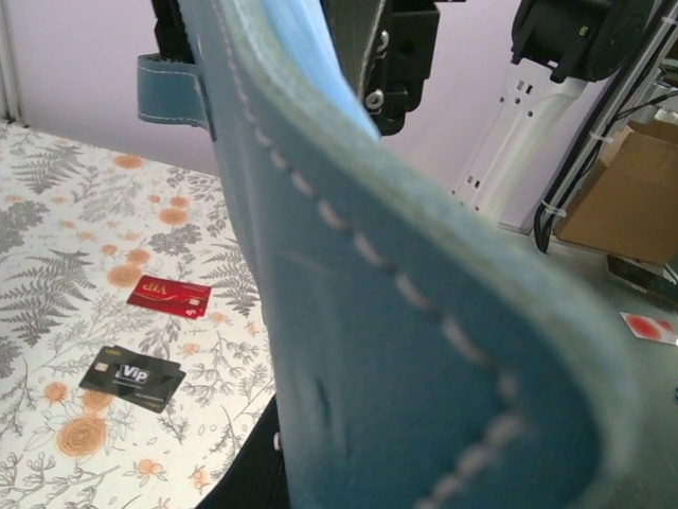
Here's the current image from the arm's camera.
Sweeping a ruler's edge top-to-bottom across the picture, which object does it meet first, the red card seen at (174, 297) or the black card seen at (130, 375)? the red card
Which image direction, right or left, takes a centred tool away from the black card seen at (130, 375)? right
